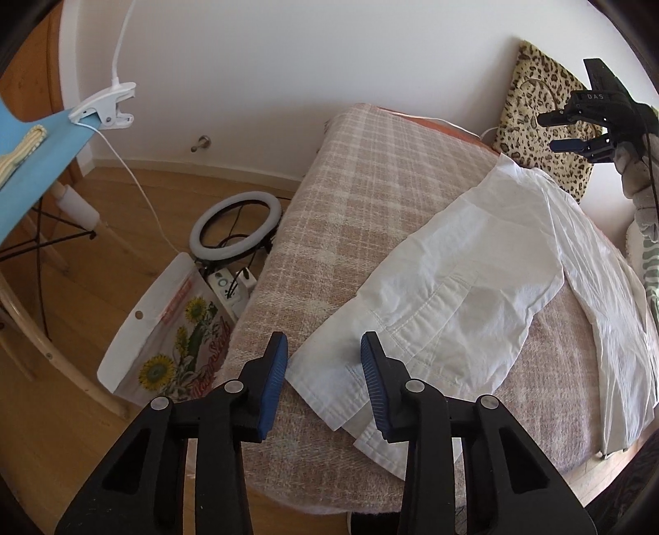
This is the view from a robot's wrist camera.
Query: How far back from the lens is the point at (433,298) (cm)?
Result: 13.9 centimetres or so.
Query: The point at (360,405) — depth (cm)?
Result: Around 10.4 centimetres.
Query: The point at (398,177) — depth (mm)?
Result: The depth is 222 millimetres.
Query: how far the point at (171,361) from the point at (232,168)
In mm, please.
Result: roughly 652 millimetres
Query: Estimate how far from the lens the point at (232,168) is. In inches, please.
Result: Roughly 27.7 inches.
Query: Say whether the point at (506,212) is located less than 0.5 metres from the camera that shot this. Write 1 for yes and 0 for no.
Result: 1
